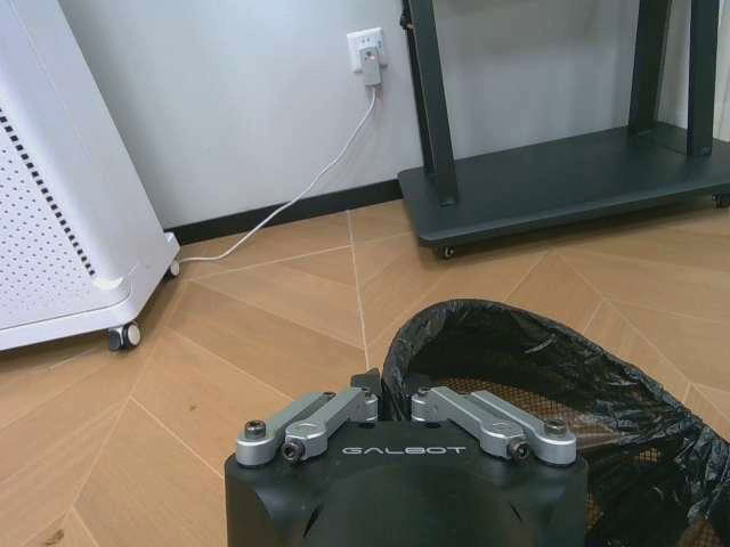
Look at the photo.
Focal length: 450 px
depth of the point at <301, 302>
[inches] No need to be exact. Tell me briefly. Maybe 35 in.
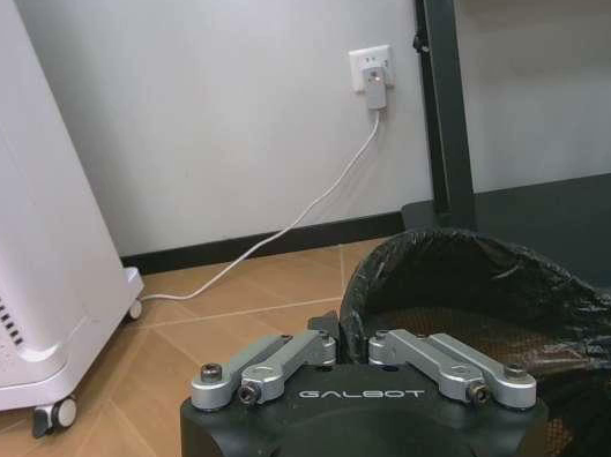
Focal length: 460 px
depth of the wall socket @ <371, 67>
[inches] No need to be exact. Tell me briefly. Maybe 36 in.
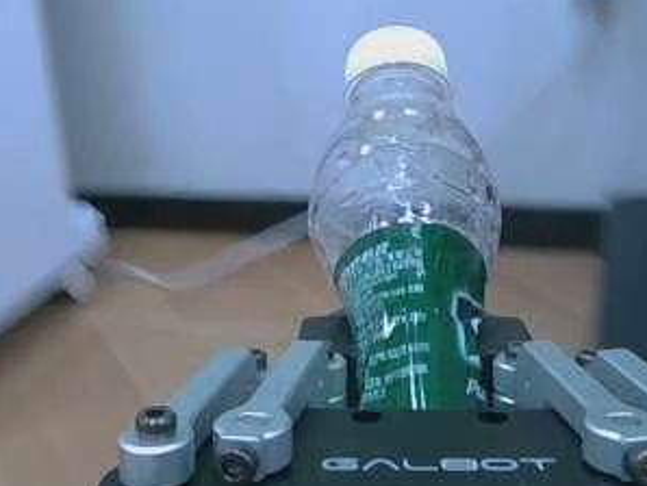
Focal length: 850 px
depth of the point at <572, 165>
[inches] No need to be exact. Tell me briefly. Maybe 39 in.
